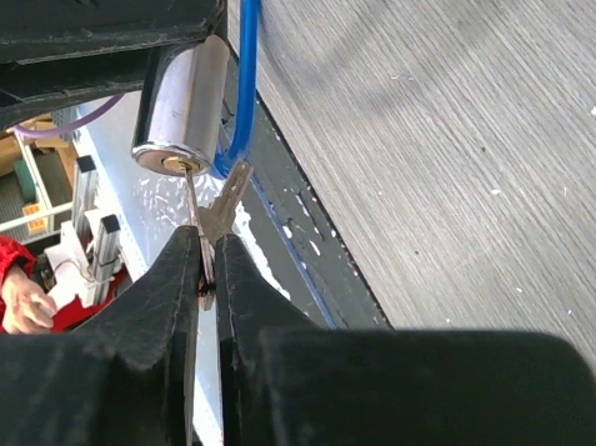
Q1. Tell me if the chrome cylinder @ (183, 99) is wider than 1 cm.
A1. Yes

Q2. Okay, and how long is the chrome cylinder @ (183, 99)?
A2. 3.9 cm

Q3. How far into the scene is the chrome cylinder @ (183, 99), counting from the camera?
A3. 15.8 cm

